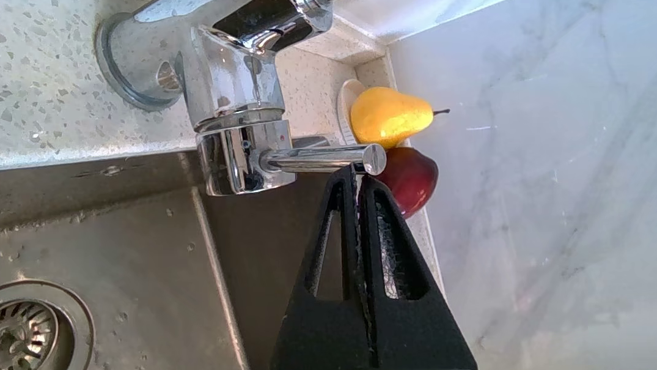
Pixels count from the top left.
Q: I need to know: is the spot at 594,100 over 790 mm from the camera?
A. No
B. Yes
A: A.
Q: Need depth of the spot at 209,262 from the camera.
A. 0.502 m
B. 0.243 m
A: A.
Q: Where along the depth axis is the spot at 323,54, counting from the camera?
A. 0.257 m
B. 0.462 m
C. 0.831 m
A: B.
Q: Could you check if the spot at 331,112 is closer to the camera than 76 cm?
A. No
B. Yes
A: B.
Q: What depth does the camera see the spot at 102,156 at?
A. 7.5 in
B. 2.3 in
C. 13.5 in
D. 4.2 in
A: A.
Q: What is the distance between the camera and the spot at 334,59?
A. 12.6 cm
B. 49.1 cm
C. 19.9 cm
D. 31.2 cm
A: B.
